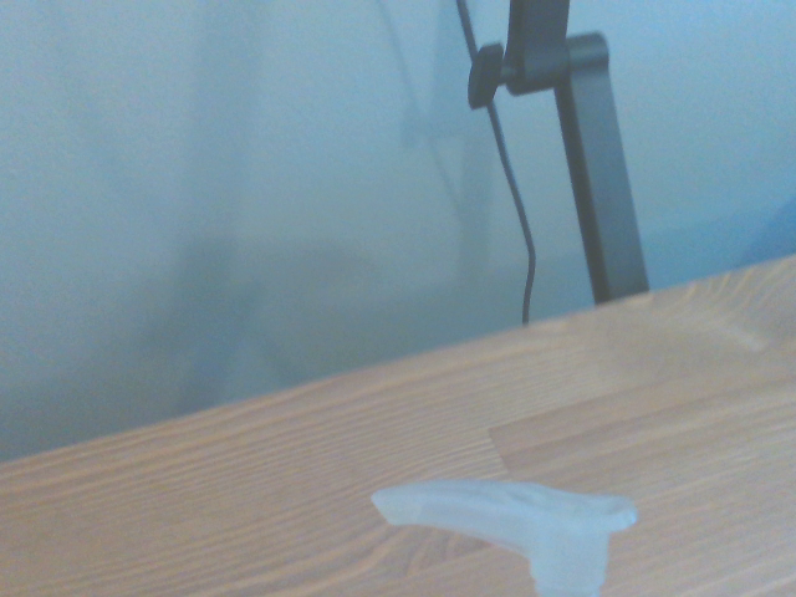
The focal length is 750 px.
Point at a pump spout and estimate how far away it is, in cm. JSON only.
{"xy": [503, 510], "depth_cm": 28.0}
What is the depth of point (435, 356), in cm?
32.2
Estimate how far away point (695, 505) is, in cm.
28.8
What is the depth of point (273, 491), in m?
0.28
